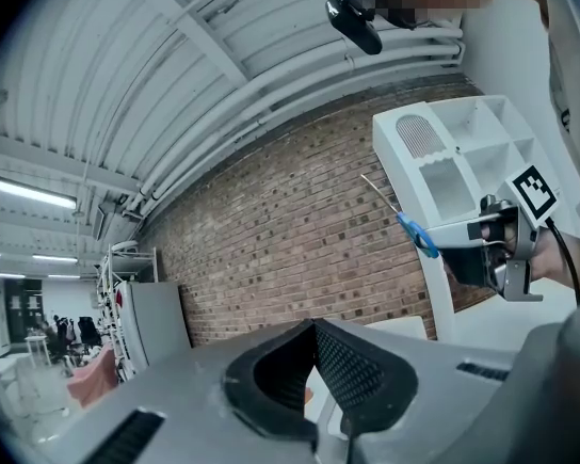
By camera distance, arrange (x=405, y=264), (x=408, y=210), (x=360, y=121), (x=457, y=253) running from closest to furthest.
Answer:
(x=457, y=253) < (x=408, y=210) < (x=405, y=264) < (x=360, y=121)

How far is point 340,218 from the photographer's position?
0.967 metres

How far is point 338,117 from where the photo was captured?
3.545ft

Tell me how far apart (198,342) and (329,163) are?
2.112m

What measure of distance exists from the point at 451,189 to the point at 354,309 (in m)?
0.838

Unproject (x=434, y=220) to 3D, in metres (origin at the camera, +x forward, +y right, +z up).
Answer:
(0.479, 0.552, 0.053)

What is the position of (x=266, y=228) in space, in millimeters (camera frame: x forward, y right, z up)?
(1195, -178, 24)

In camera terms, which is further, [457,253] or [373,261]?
[373,261]

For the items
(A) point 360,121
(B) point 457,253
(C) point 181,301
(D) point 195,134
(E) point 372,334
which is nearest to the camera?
(E) point 372,334

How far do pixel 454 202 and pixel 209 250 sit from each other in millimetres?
1811

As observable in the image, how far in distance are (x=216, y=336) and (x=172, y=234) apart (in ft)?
4.364

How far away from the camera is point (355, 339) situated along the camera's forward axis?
7.1cm

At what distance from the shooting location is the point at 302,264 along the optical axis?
1.034 meters

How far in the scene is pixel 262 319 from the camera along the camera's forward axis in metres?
1.108

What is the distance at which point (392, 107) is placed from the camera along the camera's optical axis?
904 millimetres

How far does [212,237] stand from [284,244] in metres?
0.759

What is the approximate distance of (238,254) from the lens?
128.0 cm

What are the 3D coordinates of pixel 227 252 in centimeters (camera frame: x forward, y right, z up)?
(133.8, -53.2, -16.8)

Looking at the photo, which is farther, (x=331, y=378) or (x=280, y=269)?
(x=280, y=269)

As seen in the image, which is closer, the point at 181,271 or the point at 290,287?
the point at 290,287

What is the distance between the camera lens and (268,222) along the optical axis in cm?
119.6

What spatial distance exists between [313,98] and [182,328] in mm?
2462

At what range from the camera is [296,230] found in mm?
1085
